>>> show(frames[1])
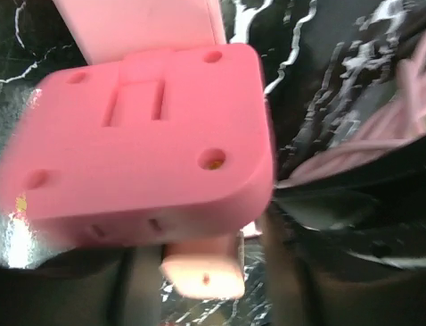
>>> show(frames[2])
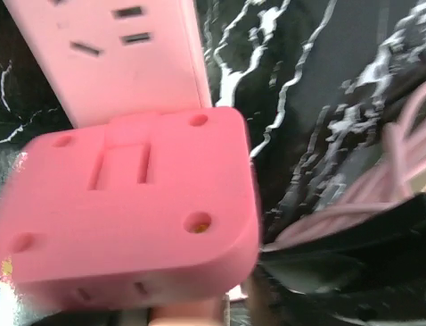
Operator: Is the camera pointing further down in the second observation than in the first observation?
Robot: No.
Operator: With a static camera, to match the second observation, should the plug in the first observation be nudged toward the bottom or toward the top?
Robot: Toward the bottom.
